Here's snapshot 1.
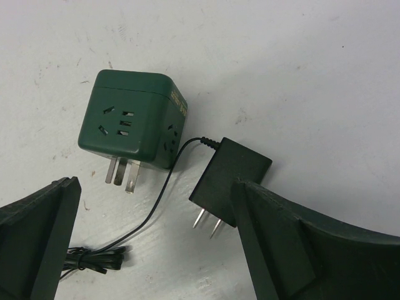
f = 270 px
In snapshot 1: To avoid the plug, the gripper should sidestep right.
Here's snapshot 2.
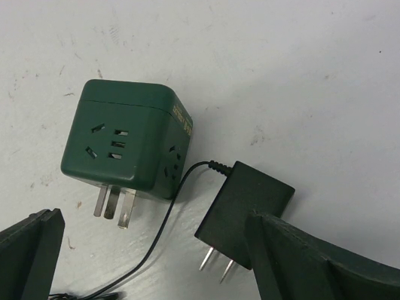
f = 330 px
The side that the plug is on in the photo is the left.
